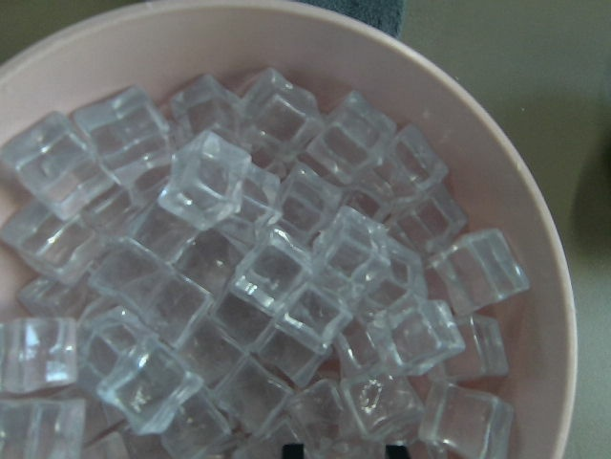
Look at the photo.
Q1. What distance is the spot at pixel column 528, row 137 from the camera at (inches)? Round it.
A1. 10

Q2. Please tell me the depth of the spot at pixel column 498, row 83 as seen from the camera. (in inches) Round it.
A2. 10

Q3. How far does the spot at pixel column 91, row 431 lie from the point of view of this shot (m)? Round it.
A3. 0.15

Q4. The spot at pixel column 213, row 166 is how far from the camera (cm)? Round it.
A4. 15

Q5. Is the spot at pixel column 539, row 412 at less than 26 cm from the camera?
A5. Yes

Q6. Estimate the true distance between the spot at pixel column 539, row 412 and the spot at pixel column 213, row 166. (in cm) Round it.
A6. 13

